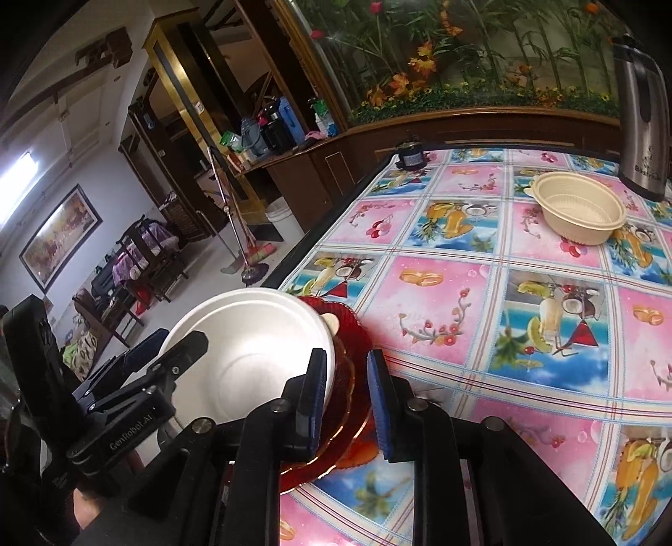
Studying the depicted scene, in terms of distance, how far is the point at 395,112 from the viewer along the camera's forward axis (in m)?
1.083

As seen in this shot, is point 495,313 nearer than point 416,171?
Yes

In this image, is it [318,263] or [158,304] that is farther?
[158,304]

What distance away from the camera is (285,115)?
1349mm

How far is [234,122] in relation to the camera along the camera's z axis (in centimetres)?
168.8

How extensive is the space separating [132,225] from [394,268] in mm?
3059

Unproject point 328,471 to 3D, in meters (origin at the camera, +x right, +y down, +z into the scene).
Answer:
(-0.009, 0.120, 0.140)

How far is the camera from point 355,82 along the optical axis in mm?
1084

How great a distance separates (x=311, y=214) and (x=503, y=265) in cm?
160.8

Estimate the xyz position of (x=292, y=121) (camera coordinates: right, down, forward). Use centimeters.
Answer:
(-31.5, -105.8, 136.1)

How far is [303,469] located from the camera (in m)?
0.142

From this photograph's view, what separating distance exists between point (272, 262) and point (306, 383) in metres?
2.043

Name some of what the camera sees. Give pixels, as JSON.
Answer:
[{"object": "cream plastic bowl", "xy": [580, 210]}, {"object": "steel thermos jug", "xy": [641, 114]}]

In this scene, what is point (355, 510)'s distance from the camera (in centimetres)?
14.4

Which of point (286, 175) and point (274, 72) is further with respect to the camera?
point (286, 175)

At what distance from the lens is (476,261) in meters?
0.272

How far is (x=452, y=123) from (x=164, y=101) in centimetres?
393.1

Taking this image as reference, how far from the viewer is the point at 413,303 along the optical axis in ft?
0.886
